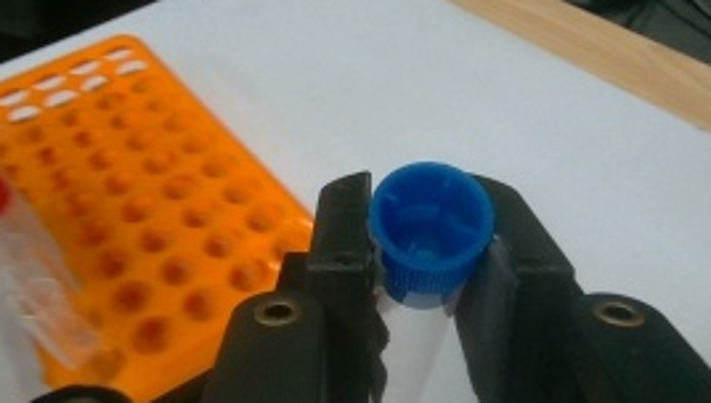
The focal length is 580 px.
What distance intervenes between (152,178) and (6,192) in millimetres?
93

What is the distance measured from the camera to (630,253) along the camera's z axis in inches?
11.78

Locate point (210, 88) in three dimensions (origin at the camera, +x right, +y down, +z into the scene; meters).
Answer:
(-0.104, -0.082, 0.416)

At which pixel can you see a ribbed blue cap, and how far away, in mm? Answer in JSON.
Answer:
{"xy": [428, 224], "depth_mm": 90}

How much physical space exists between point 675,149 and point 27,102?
15.26 inches

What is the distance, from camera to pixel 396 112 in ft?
1.265

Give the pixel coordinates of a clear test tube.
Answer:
(420, 335)

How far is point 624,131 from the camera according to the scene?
36.0 centimetres

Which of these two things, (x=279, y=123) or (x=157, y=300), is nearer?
(x=157, y=300)

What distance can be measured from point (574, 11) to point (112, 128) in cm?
38.5

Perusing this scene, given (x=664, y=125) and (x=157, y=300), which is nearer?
(x=157, y=300)

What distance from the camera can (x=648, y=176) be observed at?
0.334 m

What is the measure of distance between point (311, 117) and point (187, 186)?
122 mm

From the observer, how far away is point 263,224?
0.883 feet

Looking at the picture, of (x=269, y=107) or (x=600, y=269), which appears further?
(x=269, y=107)

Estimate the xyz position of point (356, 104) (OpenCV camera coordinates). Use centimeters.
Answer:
(0.1, -6.6, 39.4)

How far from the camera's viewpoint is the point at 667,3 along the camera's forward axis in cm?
159.7

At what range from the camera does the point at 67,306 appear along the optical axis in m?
0.199

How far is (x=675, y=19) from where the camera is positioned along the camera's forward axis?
1545 millimetres
